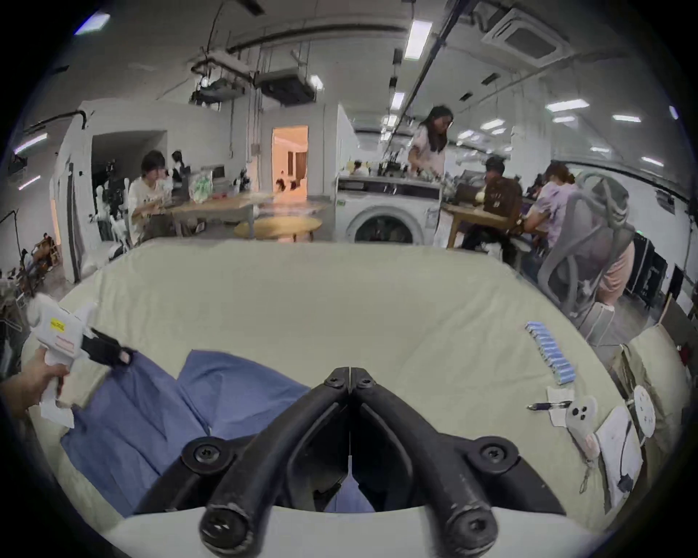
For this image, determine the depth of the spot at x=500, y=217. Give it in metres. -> I'd say 0.965 metres.
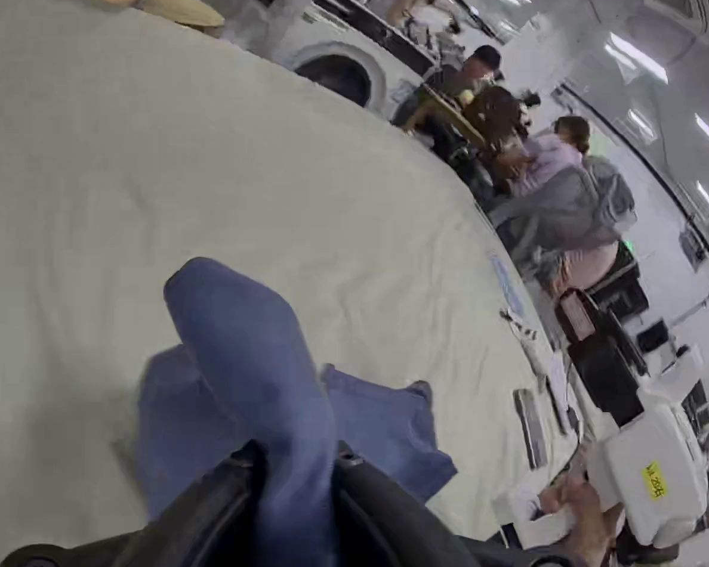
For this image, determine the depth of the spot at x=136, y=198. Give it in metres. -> I'd say 0.283 metres.
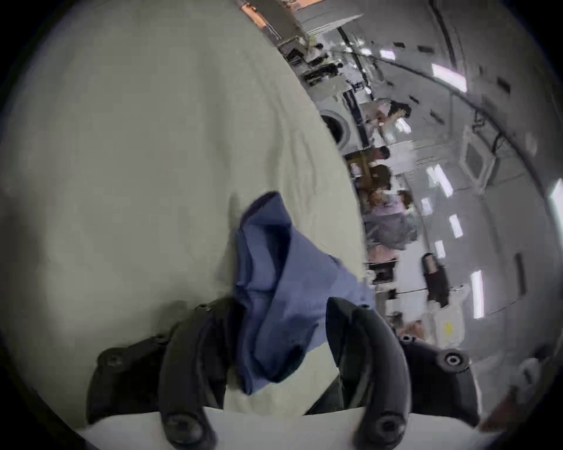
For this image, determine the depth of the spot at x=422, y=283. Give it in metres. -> I'd say 4.709 metres.
